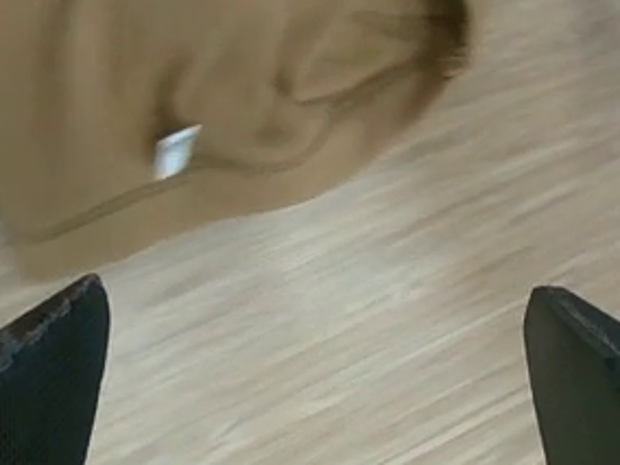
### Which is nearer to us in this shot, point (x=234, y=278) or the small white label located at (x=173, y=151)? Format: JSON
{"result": "small white label located at (x=173, y=151)"}

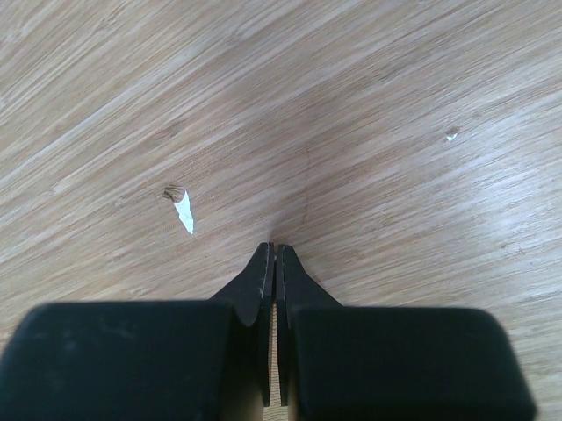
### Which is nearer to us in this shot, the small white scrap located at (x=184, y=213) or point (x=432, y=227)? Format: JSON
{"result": "point (x=432, y=227)"}

